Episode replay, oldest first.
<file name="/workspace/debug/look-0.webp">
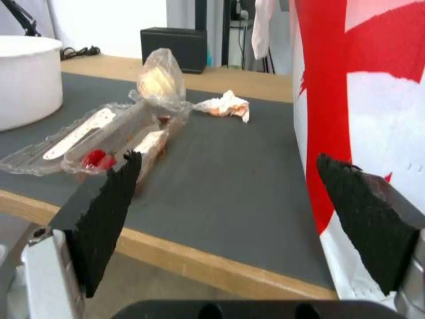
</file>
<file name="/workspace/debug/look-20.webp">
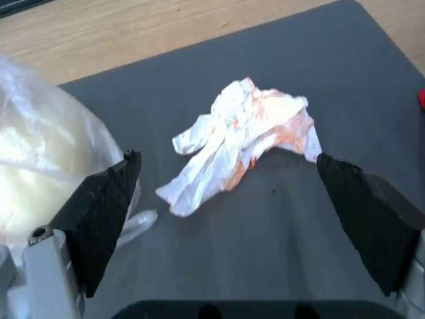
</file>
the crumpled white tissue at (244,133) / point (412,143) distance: 5.3 in
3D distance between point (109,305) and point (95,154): 2.7 in
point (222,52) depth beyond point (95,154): 3.7 in
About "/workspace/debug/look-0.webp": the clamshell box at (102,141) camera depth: 11.6 in
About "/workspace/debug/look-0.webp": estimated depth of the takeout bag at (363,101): 5.4 in
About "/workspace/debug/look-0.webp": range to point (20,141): 13.3 in
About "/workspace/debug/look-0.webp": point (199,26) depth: 35.8 in
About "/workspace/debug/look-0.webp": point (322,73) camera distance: 6.6 in
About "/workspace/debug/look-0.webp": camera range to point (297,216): 9.5 in
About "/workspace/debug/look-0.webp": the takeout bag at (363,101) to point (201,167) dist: 8.2 in
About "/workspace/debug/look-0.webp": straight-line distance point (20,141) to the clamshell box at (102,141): 6.3 in
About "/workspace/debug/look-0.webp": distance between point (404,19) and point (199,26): 35.0 in
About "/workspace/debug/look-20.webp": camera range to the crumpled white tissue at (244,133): 6.1 in
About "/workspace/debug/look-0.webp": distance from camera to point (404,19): 4.5 in
